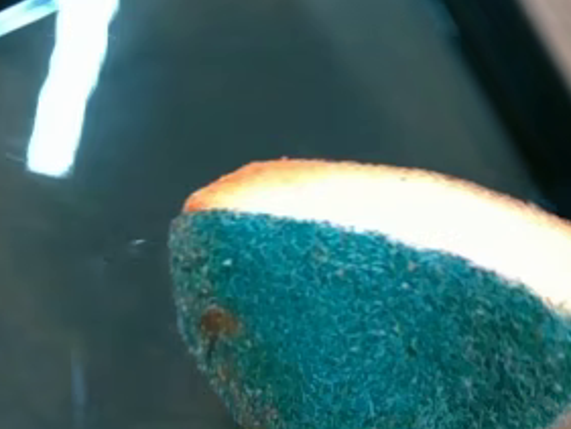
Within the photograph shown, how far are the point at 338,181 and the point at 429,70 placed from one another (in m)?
0.193

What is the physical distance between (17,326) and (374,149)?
14.1 centimetres

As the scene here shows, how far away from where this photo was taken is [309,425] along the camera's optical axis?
7.5 centimetres

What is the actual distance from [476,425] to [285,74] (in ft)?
0.625

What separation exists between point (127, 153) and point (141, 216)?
0.022 meters

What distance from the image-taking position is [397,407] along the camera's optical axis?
0.074 m

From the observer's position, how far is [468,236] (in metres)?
0.075

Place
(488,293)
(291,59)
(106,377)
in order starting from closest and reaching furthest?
(488,293)
(106,377)
(291,59)

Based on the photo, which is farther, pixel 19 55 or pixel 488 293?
pixel 19 55

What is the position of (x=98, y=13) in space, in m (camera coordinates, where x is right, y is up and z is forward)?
(-0.064, 0.069, 0.239)

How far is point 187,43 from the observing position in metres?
0.243

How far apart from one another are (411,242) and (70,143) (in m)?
0.184

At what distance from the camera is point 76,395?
0.738 ft

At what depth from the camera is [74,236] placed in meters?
0.230

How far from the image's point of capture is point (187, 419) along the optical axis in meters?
0.231

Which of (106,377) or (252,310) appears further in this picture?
(106,377)

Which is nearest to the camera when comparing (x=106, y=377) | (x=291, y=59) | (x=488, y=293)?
(x=488, y=293)

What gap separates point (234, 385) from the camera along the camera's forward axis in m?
0.079

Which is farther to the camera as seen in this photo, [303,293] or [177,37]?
[177,37]

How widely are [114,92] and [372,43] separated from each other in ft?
0.317

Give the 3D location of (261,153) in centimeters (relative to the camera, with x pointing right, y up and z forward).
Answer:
(-0.8, 2.2, 24.4)

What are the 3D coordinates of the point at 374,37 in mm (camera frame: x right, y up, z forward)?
(35, 67, 256)

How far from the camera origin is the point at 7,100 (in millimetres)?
231
